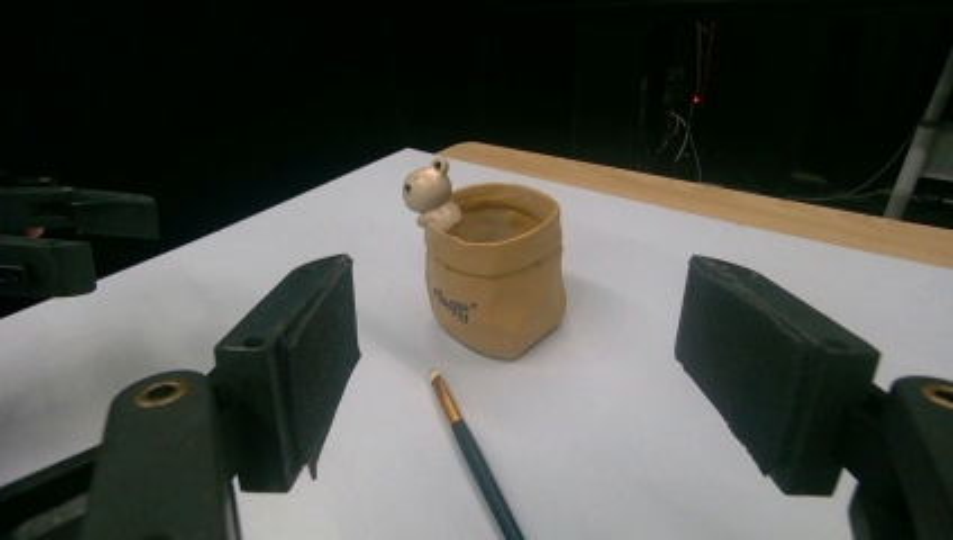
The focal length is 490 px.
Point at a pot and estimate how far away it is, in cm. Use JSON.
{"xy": [495, 275], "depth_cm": 24.5}
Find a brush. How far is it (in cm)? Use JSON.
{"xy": [477, 457], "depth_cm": 21.8}
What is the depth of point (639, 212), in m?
0.403
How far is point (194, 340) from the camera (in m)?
0.331
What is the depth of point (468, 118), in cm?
117.6
